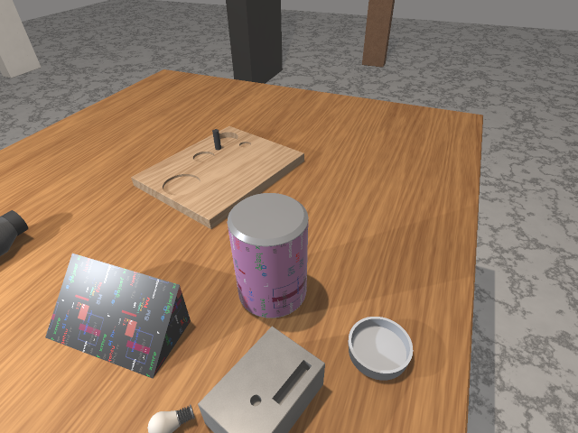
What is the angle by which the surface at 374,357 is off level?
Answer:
About 0°.
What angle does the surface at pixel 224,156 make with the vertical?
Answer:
About 90°.
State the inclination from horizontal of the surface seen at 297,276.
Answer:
About 90°.
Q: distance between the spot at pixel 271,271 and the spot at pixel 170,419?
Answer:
About 14 centimeters.
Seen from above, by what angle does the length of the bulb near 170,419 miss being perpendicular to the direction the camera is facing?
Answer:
About 25°.
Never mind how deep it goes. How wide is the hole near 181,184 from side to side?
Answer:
About 5 centimeters.
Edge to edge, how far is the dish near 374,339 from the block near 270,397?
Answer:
About 3 centimeters.
